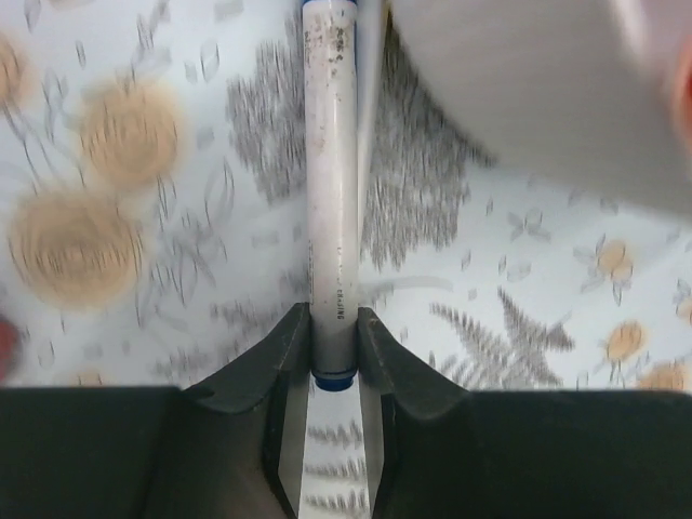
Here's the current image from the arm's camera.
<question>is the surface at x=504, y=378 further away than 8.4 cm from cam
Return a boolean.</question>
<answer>true</answer>
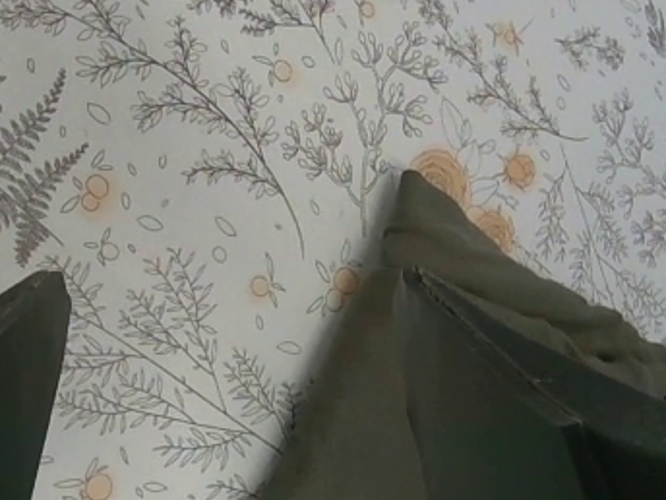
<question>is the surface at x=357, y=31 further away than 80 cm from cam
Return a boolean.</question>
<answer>false</answer>
